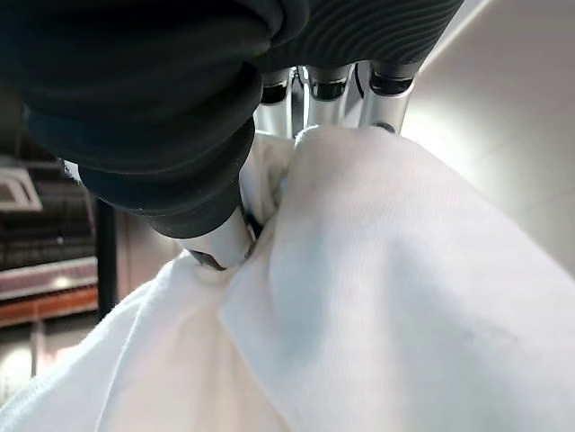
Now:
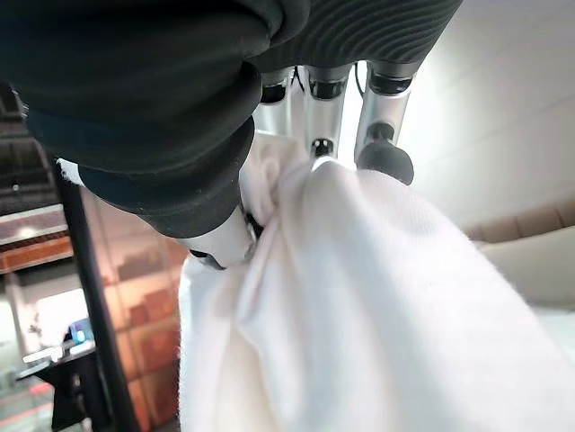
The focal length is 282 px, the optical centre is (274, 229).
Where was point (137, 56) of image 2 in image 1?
on the gripper
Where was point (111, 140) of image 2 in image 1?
on the gripper
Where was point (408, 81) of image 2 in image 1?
on the gripper
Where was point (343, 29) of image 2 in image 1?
on the gripper
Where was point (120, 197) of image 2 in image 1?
on the gripper
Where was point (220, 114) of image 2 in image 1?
on the gripper
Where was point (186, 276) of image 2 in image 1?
on the gripper
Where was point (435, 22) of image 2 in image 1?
on the gripper
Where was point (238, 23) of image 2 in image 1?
on the gripper
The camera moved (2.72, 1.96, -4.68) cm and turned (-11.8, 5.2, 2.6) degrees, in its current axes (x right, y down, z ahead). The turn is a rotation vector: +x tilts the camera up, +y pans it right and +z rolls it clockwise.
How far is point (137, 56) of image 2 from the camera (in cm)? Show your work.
Match in image 1: it moves with the camera, so can't triangulate
Depth by eye ≈ 4.1 cm
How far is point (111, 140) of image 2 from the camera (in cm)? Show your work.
Match in image 1: it moves with the camera, so can't triangulate
Depth by eye ≈ 4.8 cm
